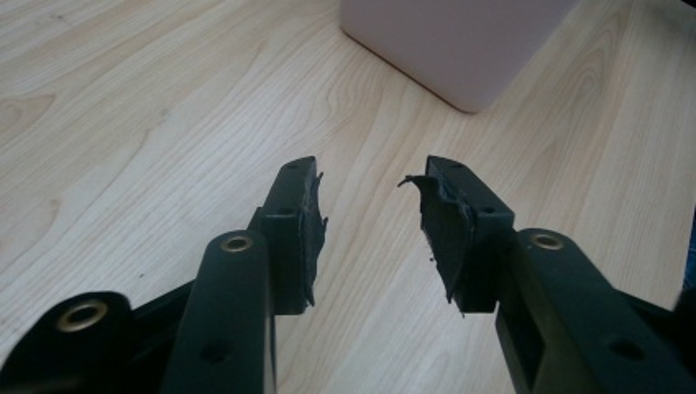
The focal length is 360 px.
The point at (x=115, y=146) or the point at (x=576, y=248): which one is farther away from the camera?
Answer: The point at (x=115, y=146)
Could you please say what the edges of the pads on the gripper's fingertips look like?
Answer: Ragged and torn
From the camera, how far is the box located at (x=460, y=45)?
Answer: 0.242 meters
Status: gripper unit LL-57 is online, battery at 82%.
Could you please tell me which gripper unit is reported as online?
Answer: The gripper unit reported as online is LL-57.
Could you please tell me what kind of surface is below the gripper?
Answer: A light wooden surface
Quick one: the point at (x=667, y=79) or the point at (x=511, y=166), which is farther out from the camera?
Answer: The point at (x=667, y=79)
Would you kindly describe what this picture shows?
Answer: A black two-fingered gripper with ragged dark pads is open above a light wood-look surface, with part of a pale pinkish box-like object at the top.
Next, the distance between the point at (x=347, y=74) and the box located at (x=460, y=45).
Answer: 0.086 meters
